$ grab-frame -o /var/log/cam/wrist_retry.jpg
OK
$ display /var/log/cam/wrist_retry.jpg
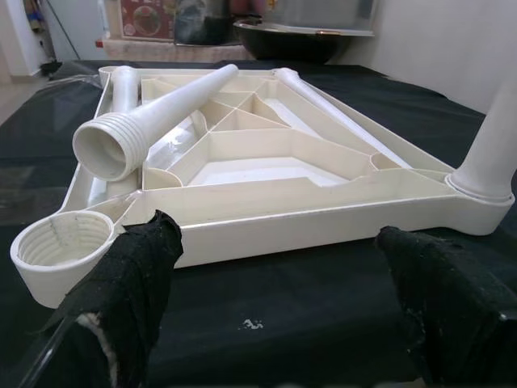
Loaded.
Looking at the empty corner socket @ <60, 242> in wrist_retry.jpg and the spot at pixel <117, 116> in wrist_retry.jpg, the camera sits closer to the empty corner socket @ <60, 242> in wrist_retry.jpg.
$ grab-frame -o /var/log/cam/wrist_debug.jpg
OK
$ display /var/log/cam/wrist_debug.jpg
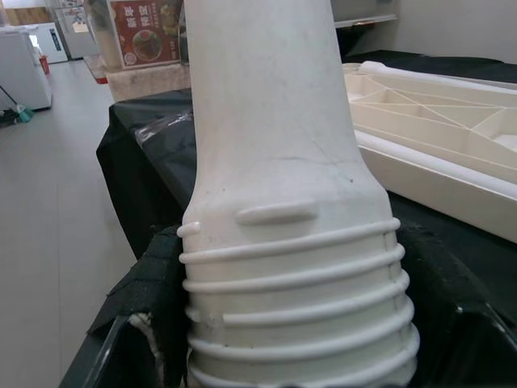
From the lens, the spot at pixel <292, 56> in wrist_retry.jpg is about 90 cm away.
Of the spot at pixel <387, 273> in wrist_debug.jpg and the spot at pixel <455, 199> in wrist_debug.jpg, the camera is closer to the spot at pixel <387, 273> in wrist_debug.jpg.
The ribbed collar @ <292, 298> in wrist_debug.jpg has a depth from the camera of 6 cm.
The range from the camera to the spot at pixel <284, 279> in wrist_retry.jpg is 21 cm.
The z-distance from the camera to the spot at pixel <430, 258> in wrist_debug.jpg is 7 cm.
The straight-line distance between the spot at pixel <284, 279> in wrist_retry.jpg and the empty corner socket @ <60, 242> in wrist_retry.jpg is 14 cm.
